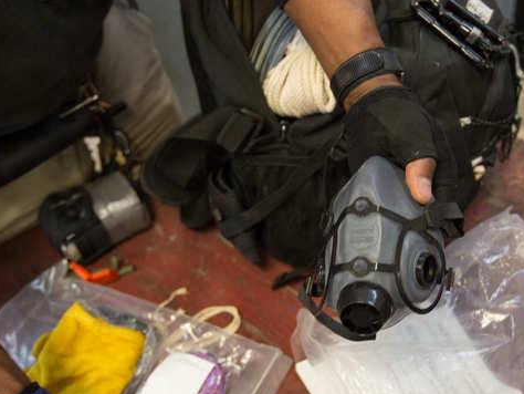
<question>How wide must the gripper open to fit around the fingerless black glove located at (399, 135), in m? Leave out the unit.</question>
<answer>0.096</answer>
<question>How wide must the gripper open to fit around the gray respirator mask, in m? Leave out the unit.</question>
<answer>0.126</answer>
<question>If I'm looking through this camera, how far away is the gray respirator mask, in m? Leave out the unit.</question>
<answer>0.748</answer>
<question>How far back from the lens is the yellow folded cloth, in m? Leave out the unit.</question>
<answer>0.902</answer>
